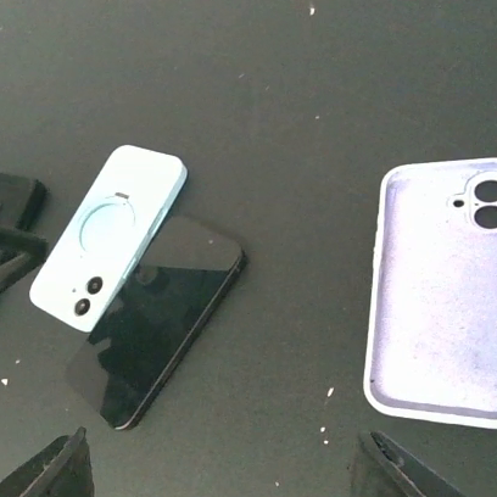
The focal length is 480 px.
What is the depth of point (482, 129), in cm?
29.0
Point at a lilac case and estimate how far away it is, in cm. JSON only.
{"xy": [448, 361], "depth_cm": 24.7}
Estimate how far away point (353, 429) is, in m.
0.256
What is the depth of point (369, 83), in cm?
33.6
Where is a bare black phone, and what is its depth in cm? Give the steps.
Pixel: (191, 266)
Edge pixels: (94, 407), (213, 232)
Size in the image = sqrt((213 - 94)^2 + (407 - 232)^2) = 212 px
Actual size: about 14.5 cm
Distance from the camera = focal length * actual size / size in the image = 480 * 14.5 / 212 = 32.8 cm
